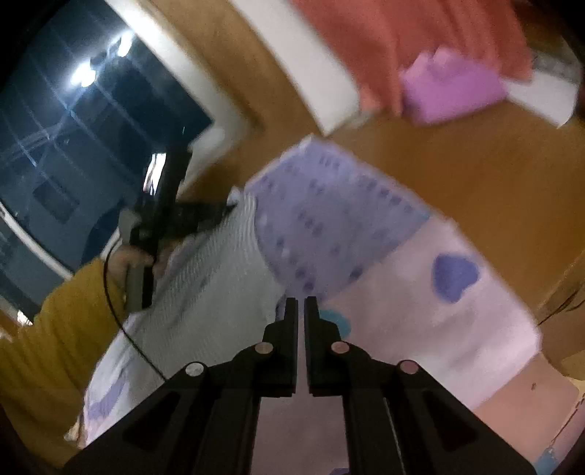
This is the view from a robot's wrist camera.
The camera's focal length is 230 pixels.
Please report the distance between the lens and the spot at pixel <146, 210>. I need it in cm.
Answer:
20.1 centimeters
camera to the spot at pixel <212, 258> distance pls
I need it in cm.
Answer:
30.0 centimeters
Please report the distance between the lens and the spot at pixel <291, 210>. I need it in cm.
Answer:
27.8 centimeters
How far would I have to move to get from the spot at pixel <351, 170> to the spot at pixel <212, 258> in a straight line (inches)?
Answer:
8.6 inches
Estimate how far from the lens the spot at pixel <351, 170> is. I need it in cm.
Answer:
26.3 centimeters
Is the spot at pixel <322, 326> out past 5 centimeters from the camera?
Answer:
yes
